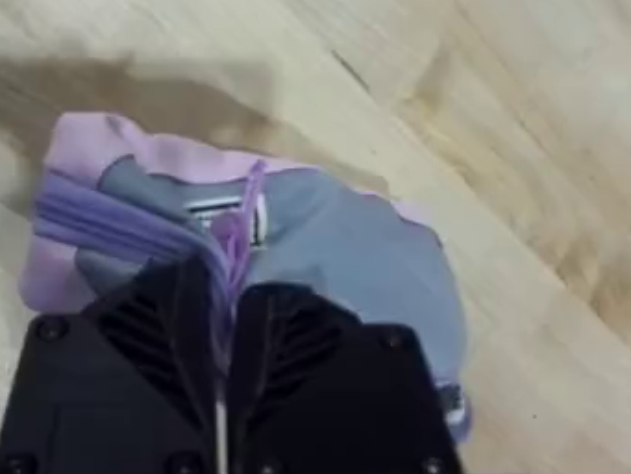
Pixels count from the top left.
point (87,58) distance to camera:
0.30 meters
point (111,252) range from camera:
0.21 meters
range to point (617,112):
0.43 meters
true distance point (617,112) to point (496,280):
0.12 meters
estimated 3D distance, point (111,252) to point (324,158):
0.17 meters
